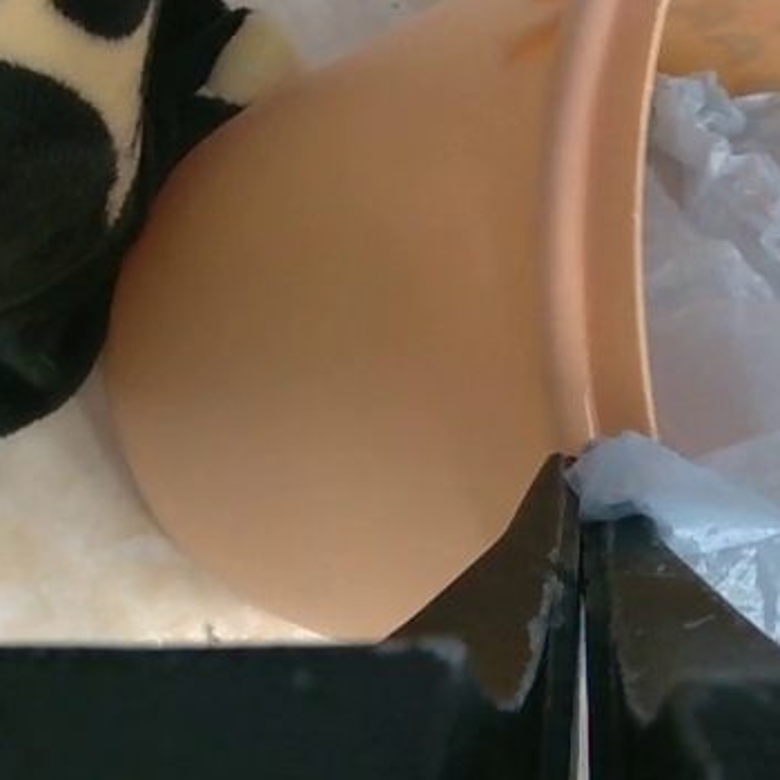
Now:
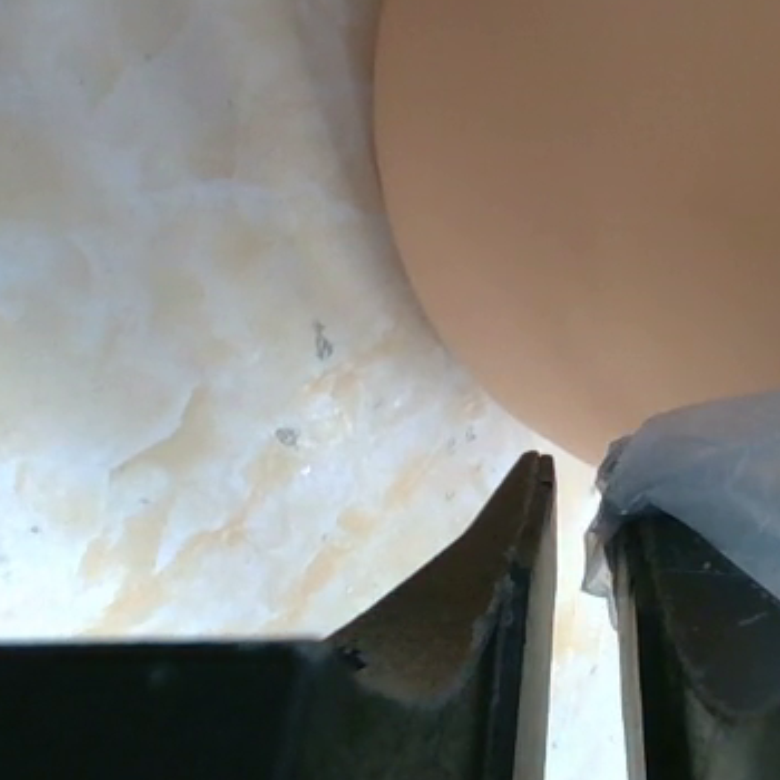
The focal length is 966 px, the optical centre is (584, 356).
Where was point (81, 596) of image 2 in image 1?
out of view
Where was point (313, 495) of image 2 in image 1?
hidden
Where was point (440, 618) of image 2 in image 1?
on the gripper
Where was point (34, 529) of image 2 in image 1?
out of view
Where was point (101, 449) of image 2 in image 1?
hidden
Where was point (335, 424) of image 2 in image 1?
hidden
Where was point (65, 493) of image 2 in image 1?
hidden
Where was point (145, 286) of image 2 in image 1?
[89, 613]
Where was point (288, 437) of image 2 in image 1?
hidden
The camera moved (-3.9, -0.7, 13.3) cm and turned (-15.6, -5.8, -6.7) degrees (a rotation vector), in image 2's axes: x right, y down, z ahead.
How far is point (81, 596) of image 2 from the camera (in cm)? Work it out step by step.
Match in image 1: out of view, so can't triangulate
Depth by eye: about 21.8 cm
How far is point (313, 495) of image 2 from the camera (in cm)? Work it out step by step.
Match in image 1: hidden, so can't triangulate
Depth by eye: about 25.2 cm
